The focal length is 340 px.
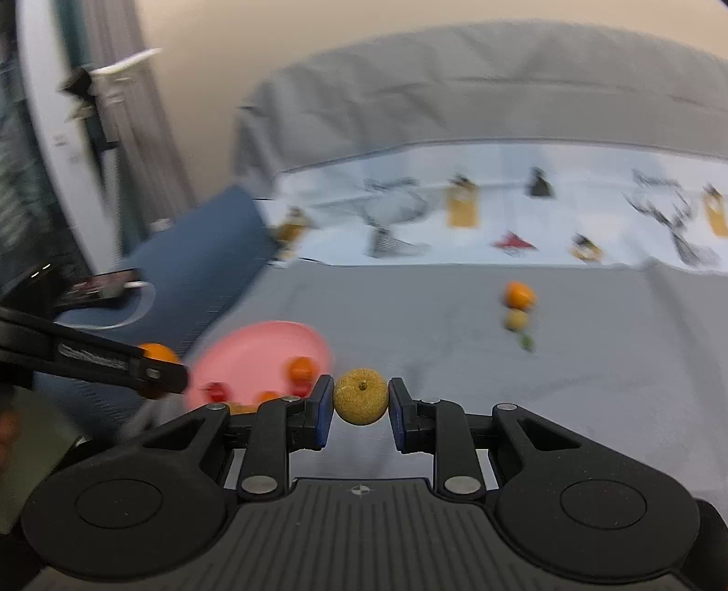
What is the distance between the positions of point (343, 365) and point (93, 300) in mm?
362

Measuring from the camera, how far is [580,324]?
39.0cm

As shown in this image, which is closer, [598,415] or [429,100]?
[598,415]

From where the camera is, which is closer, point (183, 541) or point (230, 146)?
point (183, 541)

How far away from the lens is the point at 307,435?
0.313 feet

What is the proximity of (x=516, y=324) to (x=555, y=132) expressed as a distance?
1.455 feet

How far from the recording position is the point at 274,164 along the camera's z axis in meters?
0.71

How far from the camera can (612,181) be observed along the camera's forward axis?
554mm

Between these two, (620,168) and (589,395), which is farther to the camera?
(620,168)

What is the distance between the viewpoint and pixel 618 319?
14.64 inches

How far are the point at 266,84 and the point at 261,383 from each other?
0.67m

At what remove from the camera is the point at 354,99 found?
2.114ft

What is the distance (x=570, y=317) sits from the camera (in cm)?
40.5

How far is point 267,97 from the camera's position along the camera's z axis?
0.69 meters

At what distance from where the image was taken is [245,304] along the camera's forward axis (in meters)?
0.57

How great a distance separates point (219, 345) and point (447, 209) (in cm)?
50.1

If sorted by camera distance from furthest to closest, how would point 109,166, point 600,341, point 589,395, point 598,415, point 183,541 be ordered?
point 109,166 > point 600,341 > point 589,395 > point 598,415 > point 183,541

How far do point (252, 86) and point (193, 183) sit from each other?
436mm

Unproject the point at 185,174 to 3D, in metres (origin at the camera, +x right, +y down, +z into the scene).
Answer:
(-0.624, -0.427, 1.043)

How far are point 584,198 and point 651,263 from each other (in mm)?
211

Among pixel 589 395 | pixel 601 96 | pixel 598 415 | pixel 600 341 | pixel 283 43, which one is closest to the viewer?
pixel 598 415

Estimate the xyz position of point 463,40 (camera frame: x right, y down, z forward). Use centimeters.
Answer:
(20.2, -52.1, 54.0)

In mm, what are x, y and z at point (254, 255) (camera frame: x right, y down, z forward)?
(-219, -81, 665)
